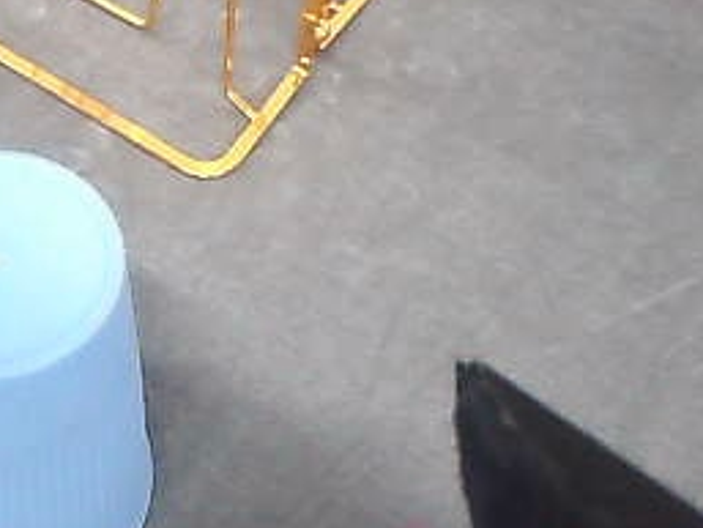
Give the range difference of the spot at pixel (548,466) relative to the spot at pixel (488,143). Roughly -12.8 inches.
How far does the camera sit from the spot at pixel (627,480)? It's 4.3 inches away.
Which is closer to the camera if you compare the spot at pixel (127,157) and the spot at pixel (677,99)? Should be the spot at pixel (127,157).
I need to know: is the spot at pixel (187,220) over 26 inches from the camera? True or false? False.
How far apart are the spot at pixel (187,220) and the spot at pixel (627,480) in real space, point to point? Around 11.6 inches.
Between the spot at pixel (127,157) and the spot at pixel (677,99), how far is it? Around 7.9 inches, point to point.
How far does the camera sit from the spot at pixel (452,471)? Roughly 14.4 inches from the viewpoint.
